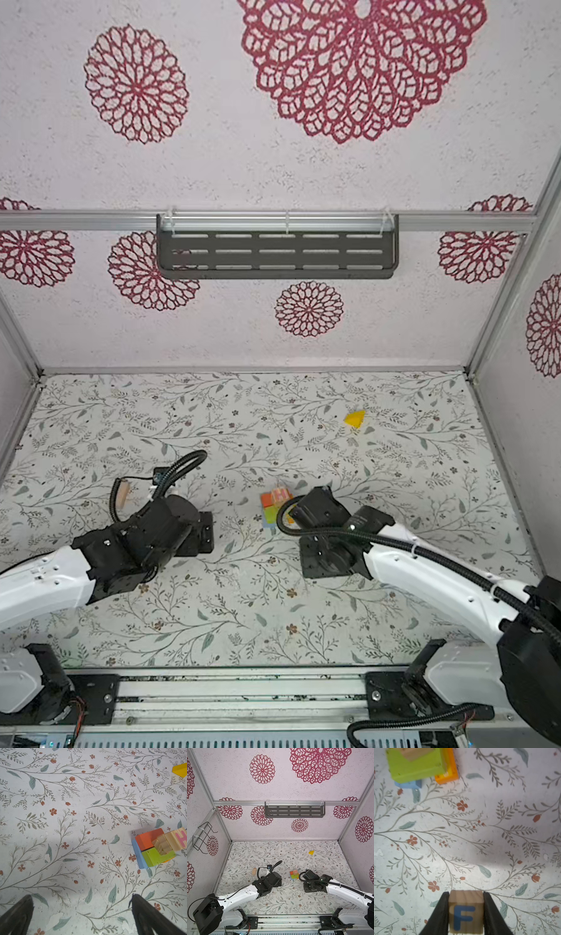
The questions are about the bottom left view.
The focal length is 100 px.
the lime-green block at column 152, row 856 horizontal offset from tool tip	13.6 centimetres right
sensor-to-red block at column 146, row 840 distance	21.1 centimetres
the red block at column 146, row 840 left-right relation to gripper	right
